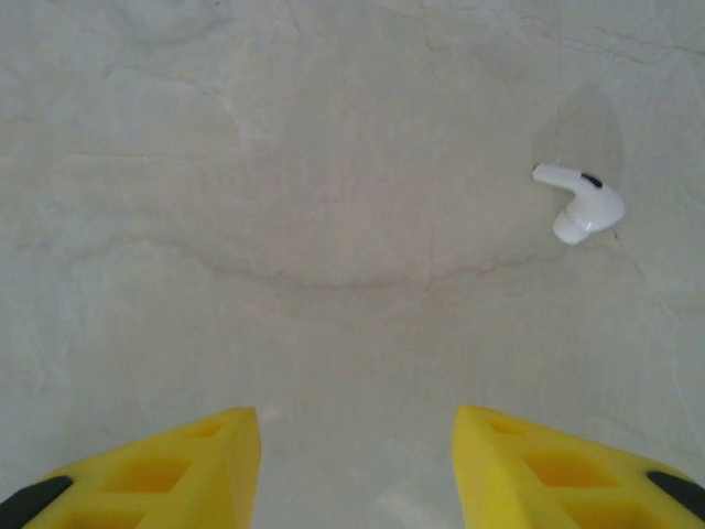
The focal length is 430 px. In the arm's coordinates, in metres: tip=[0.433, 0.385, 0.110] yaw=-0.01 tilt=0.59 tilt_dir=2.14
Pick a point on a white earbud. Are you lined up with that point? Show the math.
White earbud: pixel (596, 208)
Where the gripper would land: (430, 356)
Gap right in the picture ~ 0.059 m
Gap up in the picture ~ 0.055 m
Picture right, in the arm's axes = (cos(yaw), sin(yaw)) = (cos(-0.01), sin(-0.01)) = (1.000, -0.010)
Picture up, in the arm's axes = (-sin(yaw), cos(yaw)) = (0.010, 1.000)
Move = gap right * picture right + gap up * picture up = 0.059 * (1.000, -0.010) + 0.055 * (0.010, 1.000) = (0.060, 0.054) m
Goal = tip + move = (0.433, 0.385) + (0.060, 0.054) = (0.493, 0.439) m
Length of the move = sqrt(0.060**2 + 0.054**2) = 0.081 m
Lined up (within 0.02 m)? 0.081 >= 0.02, so no
